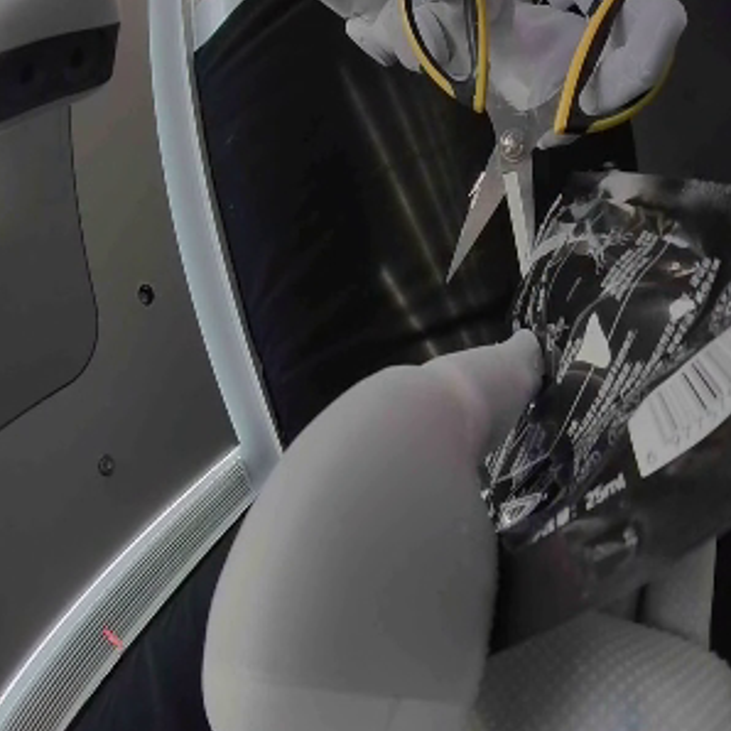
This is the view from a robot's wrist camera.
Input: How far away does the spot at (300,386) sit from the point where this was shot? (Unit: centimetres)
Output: 151
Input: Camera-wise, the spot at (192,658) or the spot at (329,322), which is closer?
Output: spot at (192,658)
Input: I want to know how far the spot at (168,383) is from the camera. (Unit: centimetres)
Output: 130
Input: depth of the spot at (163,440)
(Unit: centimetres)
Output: 127
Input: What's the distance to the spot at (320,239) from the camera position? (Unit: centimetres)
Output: 133
